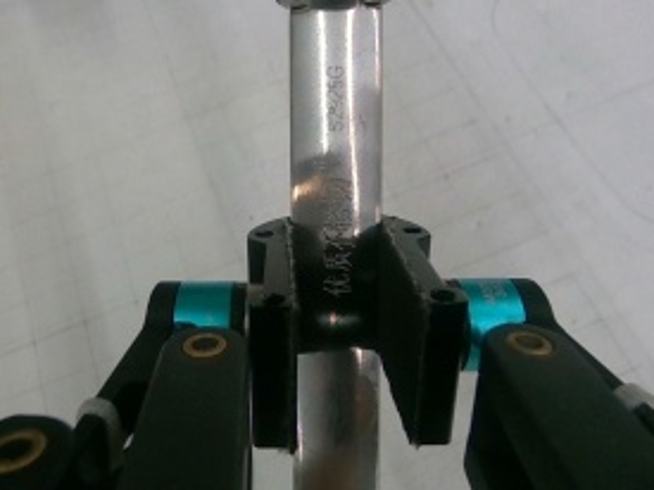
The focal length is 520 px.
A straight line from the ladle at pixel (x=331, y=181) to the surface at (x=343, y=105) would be 15 mm long.
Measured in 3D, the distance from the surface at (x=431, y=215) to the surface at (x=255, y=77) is 110 mm.
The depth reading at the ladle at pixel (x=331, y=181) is 101 mm.
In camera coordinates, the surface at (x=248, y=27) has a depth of 265 mm.
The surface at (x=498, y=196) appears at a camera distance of 223 mm.
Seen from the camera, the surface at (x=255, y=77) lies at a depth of 253 mm.
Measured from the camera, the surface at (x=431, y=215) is 221 mm away.
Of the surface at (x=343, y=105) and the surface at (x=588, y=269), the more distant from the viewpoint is the surface at (x=588, y=269).
